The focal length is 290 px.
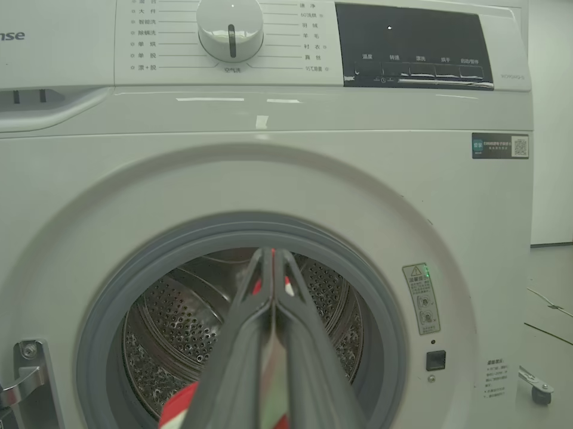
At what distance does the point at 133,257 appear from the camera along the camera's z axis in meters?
0.245

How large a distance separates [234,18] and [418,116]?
17.0cm

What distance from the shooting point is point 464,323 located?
29.2 centimetres

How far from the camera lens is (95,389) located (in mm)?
248

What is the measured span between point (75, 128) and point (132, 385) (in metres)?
0.283

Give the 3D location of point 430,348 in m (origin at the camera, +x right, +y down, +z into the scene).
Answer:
(0.144, 0.136, 0.298)

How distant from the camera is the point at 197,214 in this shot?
24.4 centimetres

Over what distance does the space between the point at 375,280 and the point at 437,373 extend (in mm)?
126

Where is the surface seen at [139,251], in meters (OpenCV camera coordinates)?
(-0.127, 0.033, 0.246)

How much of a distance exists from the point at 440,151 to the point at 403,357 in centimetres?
20.1

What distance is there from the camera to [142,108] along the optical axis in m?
0.216

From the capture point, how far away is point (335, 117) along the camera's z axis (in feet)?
0.795

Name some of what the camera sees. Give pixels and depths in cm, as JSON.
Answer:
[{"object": "dark display panel", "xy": [413, 50], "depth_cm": 25.2}, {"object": "round dial", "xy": [230, 27], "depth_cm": 20.9}, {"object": "metal hinge", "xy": [25, 381], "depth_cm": 22.3}]

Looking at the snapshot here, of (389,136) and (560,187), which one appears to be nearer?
(389,136)

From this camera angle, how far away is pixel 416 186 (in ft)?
0.854

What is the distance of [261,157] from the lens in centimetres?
23.9

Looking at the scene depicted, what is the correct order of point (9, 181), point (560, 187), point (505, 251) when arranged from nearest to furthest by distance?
point (9, 181), point (505, 251), point (560, 187)

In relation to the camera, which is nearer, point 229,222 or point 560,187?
point 229,222
